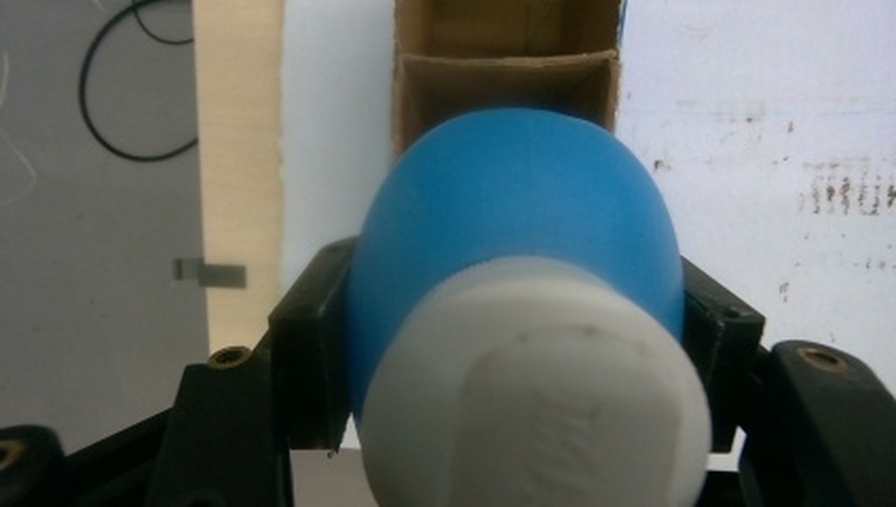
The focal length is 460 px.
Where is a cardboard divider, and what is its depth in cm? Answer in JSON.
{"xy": [504, 66], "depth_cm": 20.5}
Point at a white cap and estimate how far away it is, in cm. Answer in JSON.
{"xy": [529, 406], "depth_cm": 5.3}
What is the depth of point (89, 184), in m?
1.078
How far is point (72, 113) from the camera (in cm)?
105.7
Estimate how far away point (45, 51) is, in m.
1.041
